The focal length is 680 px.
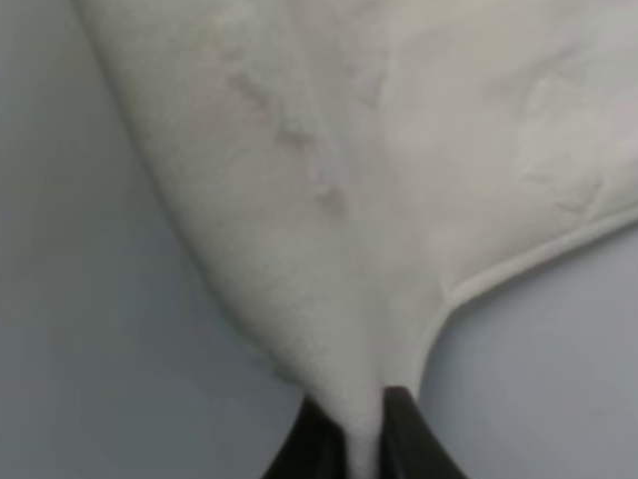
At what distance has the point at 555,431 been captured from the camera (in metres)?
0.208

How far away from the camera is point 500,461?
0.689 ft

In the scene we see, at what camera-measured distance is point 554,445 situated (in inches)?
8.20

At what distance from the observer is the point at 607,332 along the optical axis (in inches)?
7.67

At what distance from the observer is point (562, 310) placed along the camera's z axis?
19.2 cm
